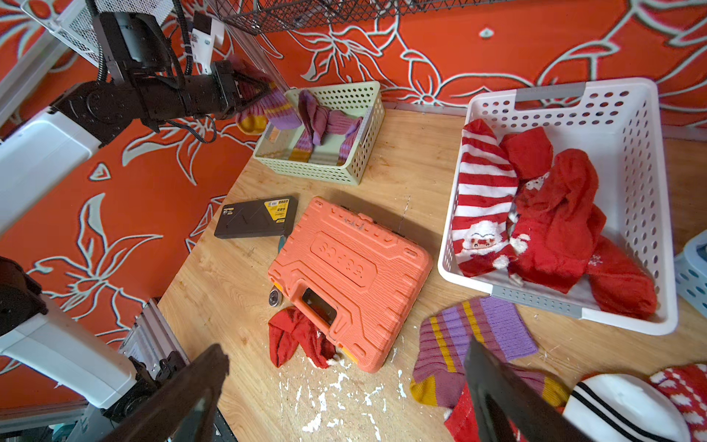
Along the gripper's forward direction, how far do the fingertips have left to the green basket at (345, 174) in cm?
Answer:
43.3
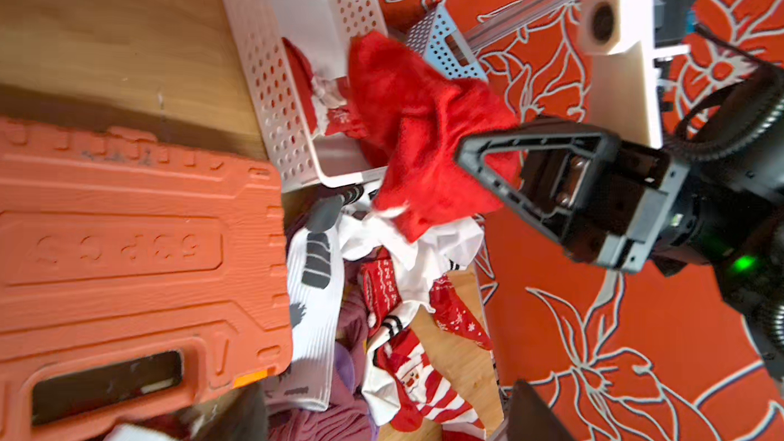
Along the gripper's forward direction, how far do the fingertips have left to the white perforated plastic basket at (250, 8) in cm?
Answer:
38.1
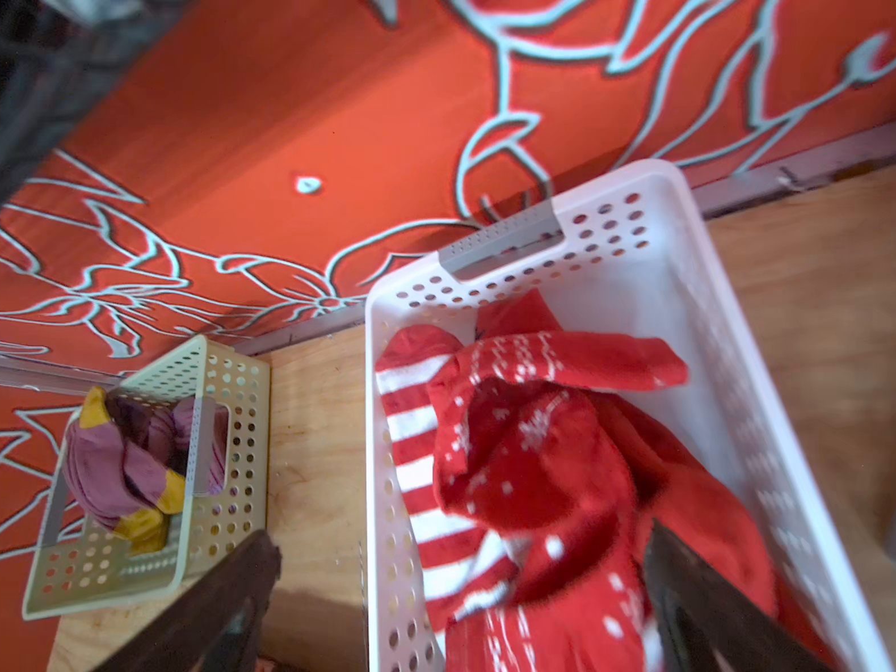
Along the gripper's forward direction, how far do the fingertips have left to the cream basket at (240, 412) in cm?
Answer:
25.3
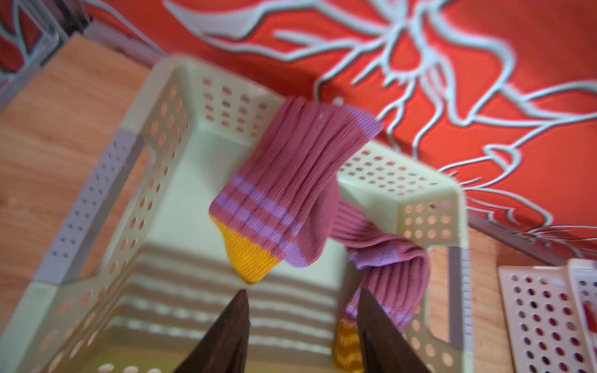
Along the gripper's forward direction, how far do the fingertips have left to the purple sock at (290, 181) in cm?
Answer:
8.0
